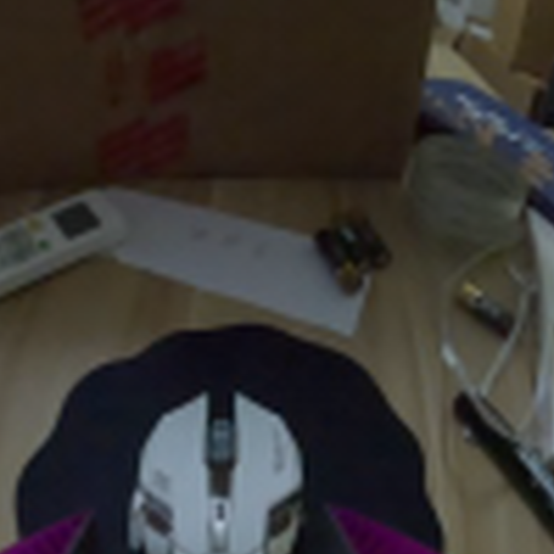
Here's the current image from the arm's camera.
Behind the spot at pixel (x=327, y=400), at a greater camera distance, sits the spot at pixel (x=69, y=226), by 62 mm.
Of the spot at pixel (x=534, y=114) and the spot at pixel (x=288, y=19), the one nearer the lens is the spot at pixel (x=288, y=19).
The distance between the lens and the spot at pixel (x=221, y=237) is 342 mm.
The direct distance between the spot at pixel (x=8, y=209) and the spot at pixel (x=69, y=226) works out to 88 mm.
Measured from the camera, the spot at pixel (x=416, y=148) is 370 mm away.
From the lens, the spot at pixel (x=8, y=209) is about 354 mm away.
